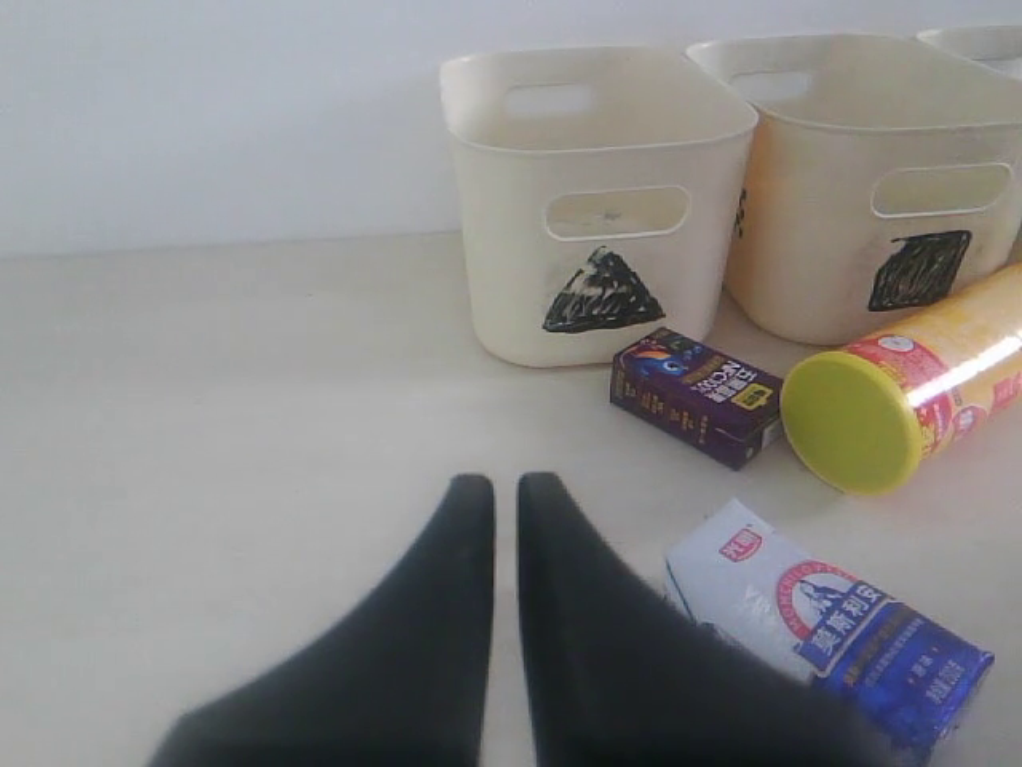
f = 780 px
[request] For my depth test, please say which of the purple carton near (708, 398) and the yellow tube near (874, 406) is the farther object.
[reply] That's the purple carton.
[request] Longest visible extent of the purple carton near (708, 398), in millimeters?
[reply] Maybe 94 mm.
